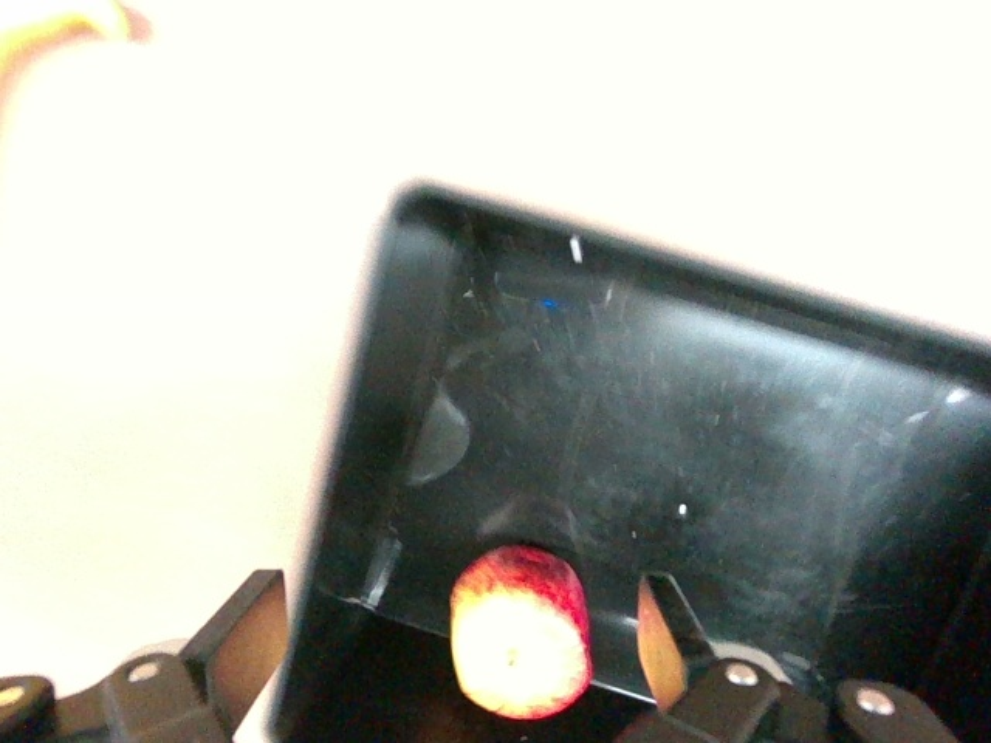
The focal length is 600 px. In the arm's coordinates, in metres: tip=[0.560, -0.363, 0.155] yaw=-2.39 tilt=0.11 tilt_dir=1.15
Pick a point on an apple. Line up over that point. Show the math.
Apple: pixel (521, 630)
Where the gripper would land: (510, 456)
Error right in the picture ≈ 0.008 m
Error up in the picture ≈ -0.065 m
Picture right, in the arm's axes = (cos(yaw), sin(yaw)) = (cos(-2.39), sin(-2.39)) = (-0.731, -0.683)
Picture up, in the arm's axes = (-sin(yaw), cos(yaw)) = (0.683, -0.731)
Move = error right × picture right + error up × picture up = 0.008 × (-0.731, -0.683) + (-0.065) × (0.683, -0.731) = (-0.050, 0.042) m
Target = tip + move = (0.560, -0.363) + (-0.050, 0.042) = (0.510, -0.321) m
Distance to move = √((-0.050)² + 0.042²) = 0.065 m
Lined up before moving (within 0.02 m)? 0.065 ≥ 0.02, so no
